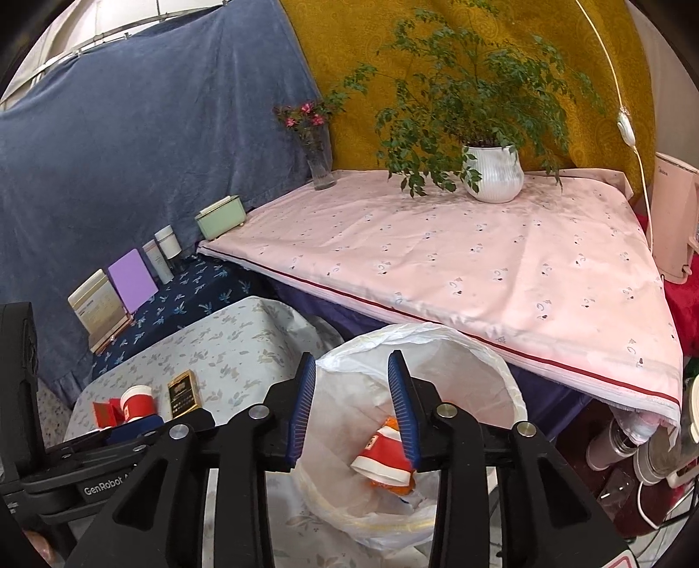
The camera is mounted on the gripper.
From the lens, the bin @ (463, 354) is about 30.6 cm away.
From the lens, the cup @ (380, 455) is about 35.5 cm away.
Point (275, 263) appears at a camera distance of 56.5 cm.
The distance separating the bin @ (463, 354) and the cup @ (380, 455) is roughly 19.8 cm.
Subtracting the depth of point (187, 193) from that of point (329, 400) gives -58.7 cm.
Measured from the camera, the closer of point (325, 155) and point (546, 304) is point (546, 304).
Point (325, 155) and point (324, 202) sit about 35.7 cm from each other.
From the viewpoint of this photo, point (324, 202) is 88.3 cm away.
